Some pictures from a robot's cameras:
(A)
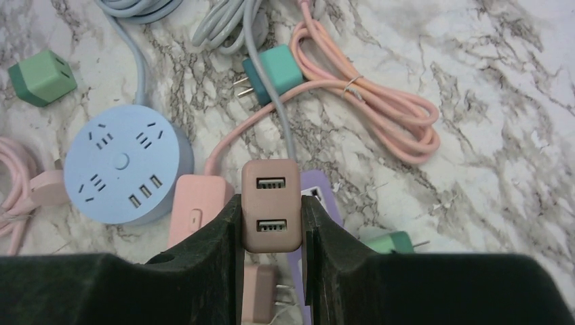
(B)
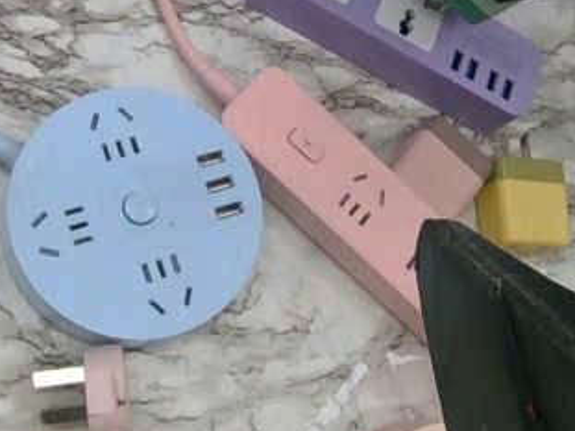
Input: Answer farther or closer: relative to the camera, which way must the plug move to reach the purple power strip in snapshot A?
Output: farther
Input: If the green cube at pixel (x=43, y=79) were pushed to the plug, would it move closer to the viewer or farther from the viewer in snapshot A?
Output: closer
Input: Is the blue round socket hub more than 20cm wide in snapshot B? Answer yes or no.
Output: No
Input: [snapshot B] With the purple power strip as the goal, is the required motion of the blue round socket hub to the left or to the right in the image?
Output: right
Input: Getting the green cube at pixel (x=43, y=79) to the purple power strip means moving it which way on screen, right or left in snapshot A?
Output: right
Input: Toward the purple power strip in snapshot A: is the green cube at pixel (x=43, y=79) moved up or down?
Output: down
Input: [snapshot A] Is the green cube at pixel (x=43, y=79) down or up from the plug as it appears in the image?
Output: up
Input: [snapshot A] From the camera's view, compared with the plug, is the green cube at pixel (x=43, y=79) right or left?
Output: left
